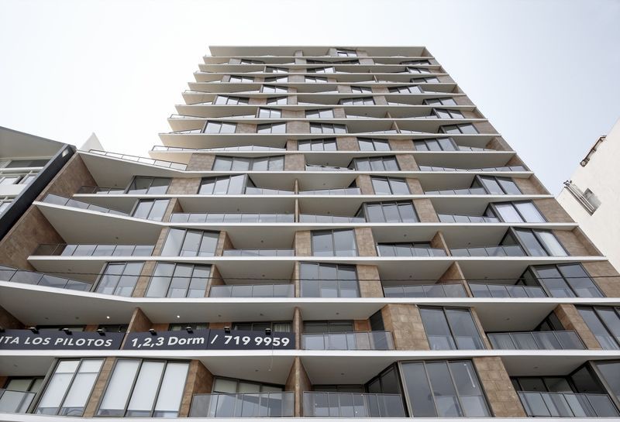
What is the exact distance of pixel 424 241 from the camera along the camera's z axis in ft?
74.6

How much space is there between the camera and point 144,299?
17.4 meters

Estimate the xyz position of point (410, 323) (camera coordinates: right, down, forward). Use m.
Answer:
(4.48, 5.02, 16.84)

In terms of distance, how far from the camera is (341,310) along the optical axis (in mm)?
18031

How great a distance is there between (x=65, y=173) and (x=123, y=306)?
34.5 ft

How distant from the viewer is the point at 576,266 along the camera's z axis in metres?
20.2

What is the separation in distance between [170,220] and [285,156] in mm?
9460

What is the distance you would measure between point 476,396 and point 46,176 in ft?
80.9

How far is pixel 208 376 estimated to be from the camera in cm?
1630

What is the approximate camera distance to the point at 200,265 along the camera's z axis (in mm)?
19656

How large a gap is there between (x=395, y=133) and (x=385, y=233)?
429 inches

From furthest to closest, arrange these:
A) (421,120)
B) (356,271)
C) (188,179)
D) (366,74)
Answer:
(366,74), (421,120), (188,179), (356,271)

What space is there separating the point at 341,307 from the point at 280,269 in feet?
13.4

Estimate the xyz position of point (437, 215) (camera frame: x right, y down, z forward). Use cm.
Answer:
(771, 28, 2281)

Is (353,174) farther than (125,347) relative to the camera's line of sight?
Yes

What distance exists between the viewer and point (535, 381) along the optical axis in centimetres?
1734

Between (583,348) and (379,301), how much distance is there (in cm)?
873

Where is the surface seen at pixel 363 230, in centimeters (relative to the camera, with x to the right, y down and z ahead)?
(302, 110, 2145)

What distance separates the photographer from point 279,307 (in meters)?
17.9

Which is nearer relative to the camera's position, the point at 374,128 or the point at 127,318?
the point at 127,318

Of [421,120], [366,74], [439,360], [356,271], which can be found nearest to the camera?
[439,360]

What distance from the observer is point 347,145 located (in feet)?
94.5

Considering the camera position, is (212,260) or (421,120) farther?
(421,120)
